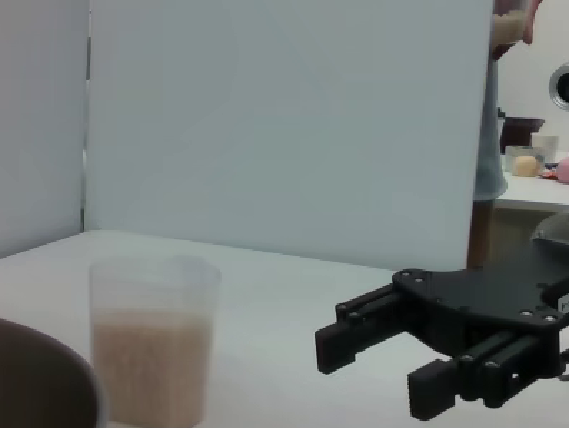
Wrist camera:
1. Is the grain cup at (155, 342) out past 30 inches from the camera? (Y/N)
N
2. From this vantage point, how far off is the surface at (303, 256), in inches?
~32.6 inches
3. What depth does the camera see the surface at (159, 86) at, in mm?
~853 millimetres
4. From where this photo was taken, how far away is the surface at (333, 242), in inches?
~32.2 inches
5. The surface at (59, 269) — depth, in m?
~0.727 metres
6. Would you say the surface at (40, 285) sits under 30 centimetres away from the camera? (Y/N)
N
